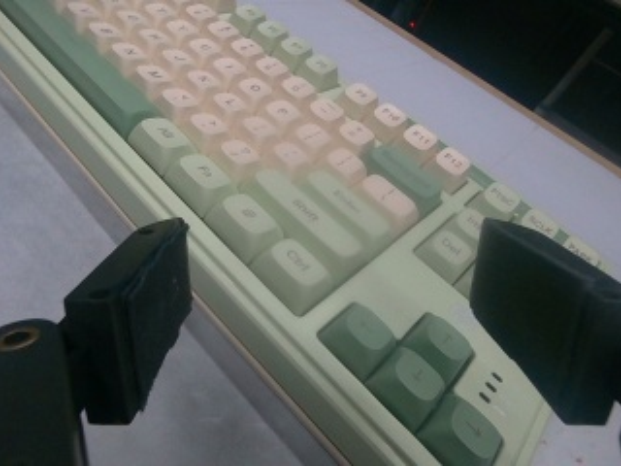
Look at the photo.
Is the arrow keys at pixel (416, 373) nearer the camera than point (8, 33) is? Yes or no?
Yes

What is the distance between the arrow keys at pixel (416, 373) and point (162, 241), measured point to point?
0.079 meters

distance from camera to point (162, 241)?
0.083 meters

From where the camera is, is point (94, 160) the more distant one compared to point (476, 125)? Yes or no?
No

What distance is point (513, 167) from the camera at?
0.309 meters

